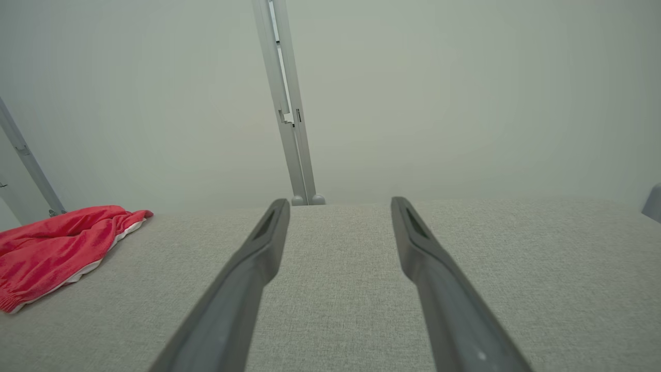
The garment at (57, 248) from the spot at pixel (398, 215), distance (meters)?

Roughly 0.509 m.

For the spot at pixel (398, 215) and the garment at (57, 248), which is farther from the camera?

The garment at (57, 248).

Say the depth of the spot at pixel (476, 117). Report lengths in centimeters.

63.1 cm from the camera.

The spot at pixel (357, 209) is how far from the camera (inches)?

That's 17.7 in.

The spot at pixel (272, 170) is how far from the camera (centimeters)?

The spot at pixel (272, 170) sits about 78.3 cm away.

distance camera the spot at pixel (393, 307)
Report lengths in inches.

Looks like 9.8 in.

